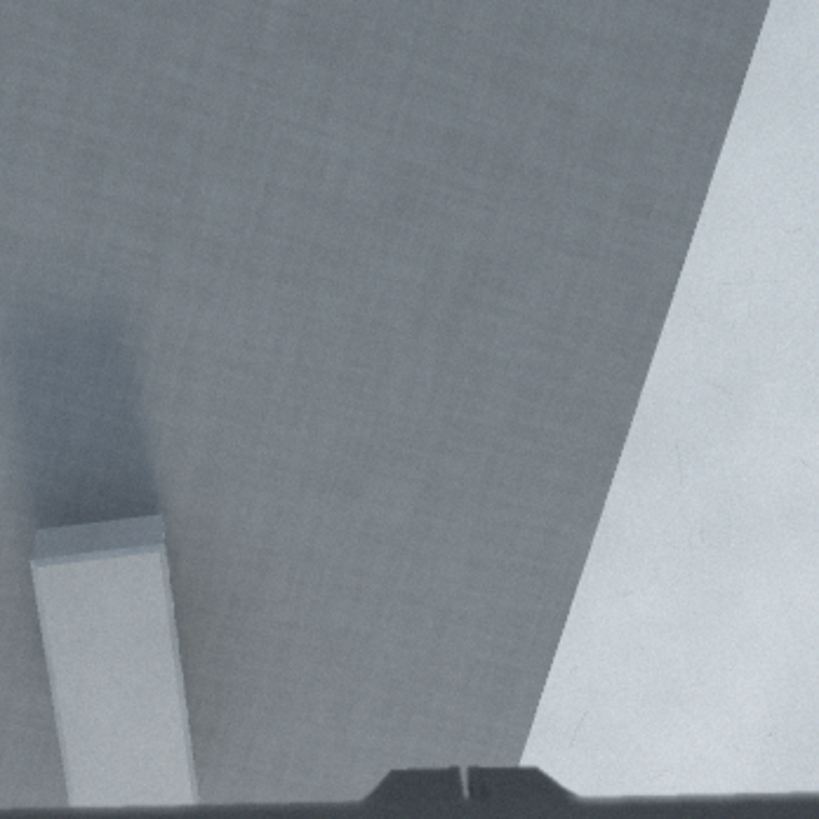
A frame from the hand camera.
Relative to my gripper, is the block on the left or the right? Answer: Measured against the claw, the block lies left.
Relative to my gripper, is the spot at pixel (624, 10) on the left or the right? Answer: Measured against the claw, the spot at pixel (624, 10) lies right.
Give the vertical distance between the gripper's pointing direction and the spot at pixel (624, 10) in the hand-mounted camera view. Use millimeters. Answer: In end-effector coordinates, the vertical delta from the gripper's pointing axis to the spot at pixel (624, 10) is 102 mm up.
